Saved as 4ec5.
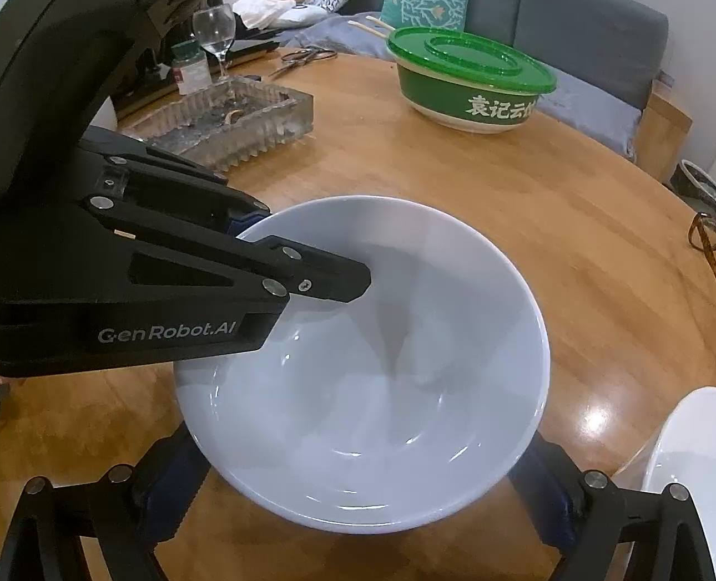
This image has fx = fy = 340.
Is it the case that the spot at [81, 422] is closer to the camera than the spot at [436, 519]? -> No
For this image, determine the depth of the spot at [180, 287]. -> 63 mm
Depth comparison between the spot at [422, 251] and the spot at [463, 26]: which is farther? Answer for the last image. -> The spot at [463, 26]
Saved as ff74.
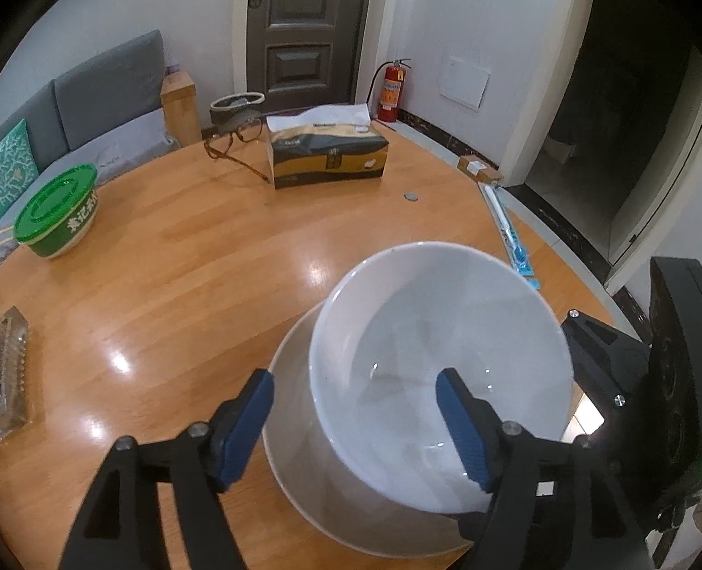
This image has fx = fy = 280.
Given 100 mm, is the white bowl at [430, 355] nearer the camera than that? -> No
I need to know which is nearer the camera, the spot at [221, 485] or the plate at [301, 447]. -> The spot at [221, 485]
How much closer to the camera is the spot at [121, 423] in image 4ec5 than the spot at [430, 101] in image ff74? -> 1404 mm
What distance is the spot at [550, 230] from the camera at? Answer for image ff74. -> 1210 mm
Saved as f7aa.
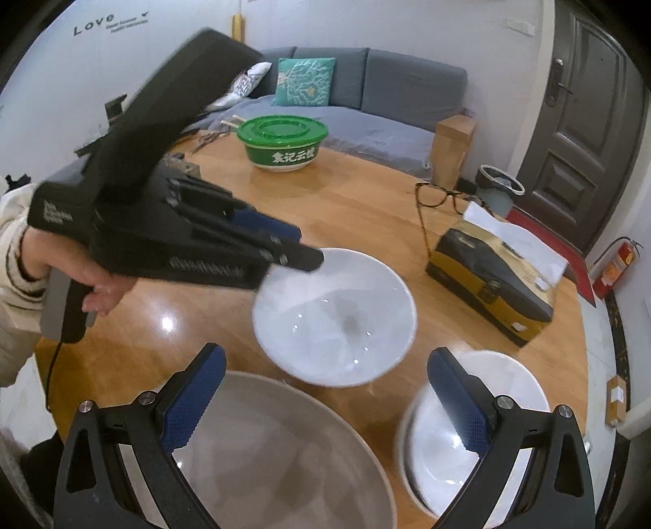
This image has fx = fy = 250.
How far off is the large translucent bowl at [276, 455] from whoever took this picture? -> 152 mm
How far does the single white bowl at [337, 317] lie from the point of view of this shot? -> 206 mm
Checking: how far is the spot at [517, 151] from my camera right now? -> 1027 mm
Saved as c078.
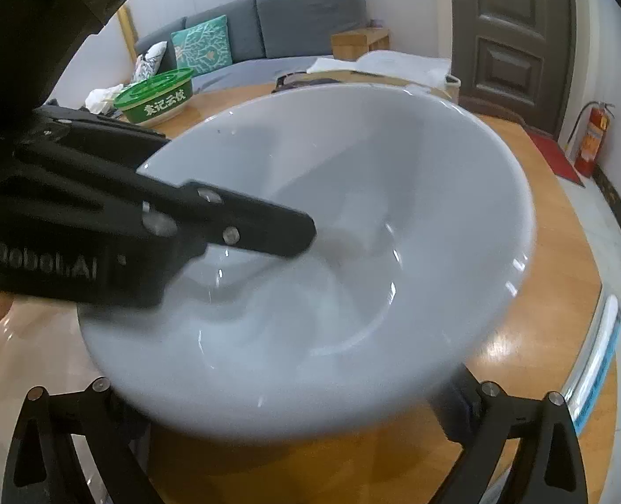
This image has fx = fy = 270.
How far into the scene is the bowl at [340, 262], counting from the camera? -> 106 mm
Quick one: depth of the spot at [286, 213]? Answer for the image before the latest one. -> 350 mm
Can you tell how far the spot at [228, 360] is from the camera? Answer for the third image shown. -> 203 mm
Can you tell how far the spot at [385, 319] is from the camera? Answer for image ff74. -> 143 mm
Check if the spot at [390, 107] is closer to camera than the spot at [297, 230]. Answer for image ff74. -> No
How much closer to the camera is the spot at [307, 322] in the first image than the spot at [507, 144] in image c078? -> 100 mm
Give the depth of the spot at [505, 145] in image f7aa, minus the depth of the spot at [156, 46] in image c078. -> -232 mm
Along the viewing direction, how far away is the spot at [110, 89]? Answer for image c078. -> 1206 mm
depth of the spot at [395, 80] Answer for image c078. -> 191 mm
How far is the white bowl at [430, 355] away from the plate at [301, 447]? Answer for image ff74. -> 96 mm
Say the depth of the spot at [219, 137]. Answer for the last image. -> 98 mm
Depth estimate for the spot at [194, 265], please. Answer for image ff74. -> 262 mm
